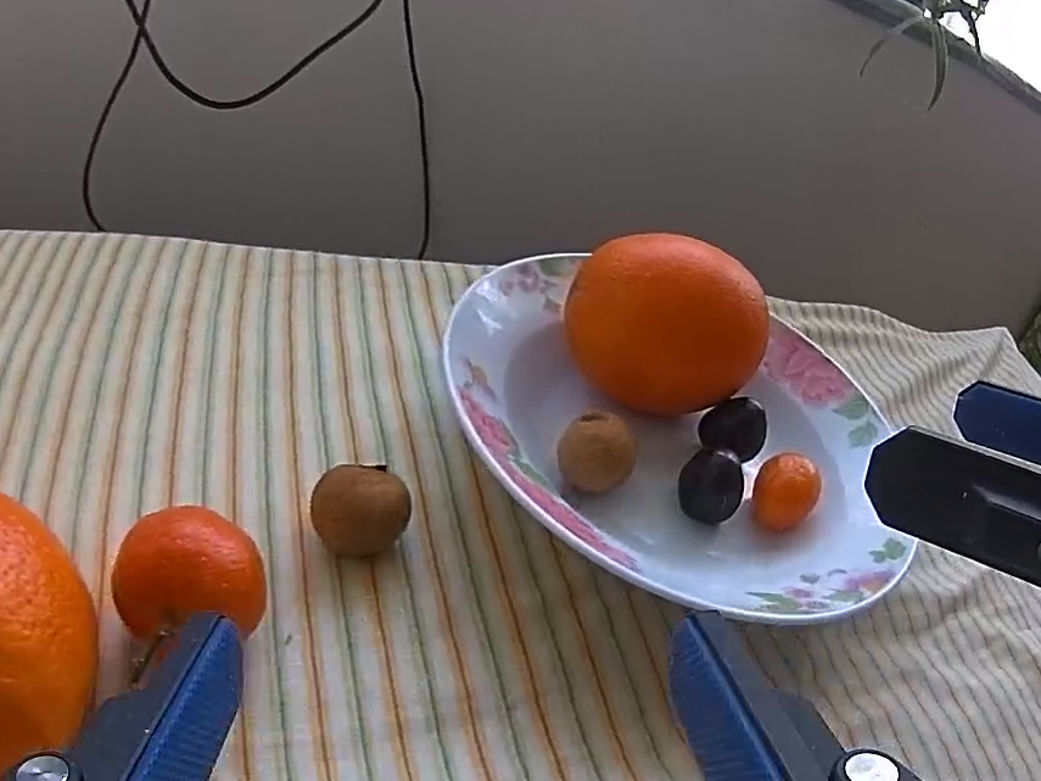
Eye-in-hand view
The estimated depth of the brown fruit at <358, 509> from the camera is 19.4 cm.
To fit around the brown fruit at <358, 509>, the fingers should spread 2.7 cm.
